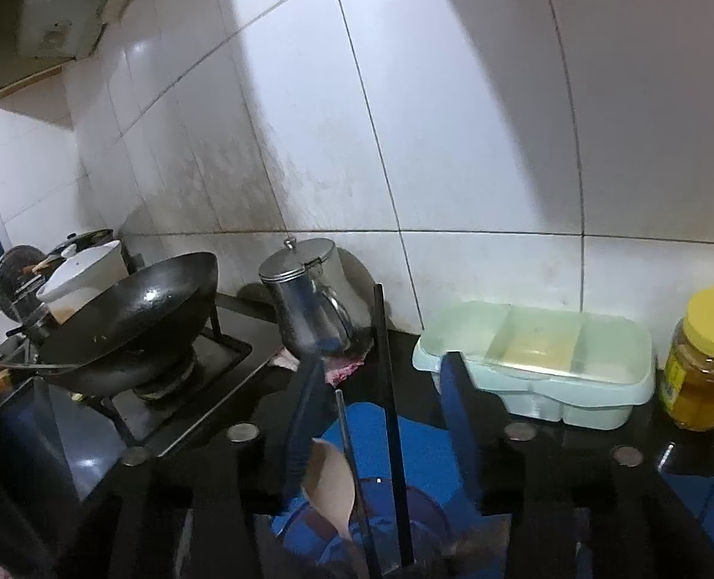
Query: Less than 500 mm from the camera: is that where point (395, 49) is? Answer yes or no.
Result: Yes
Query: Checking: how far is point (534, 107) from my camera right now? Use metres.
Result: 0.252 m
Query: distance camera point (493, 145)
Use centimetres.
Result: 29.3 cm
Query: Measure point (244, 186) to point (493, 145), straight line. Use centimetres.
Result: 39.4 cm
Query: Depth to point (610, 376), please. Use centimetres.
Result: 24.3 cm
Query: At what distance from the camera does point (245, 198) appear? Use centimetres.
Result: 56.3 cm
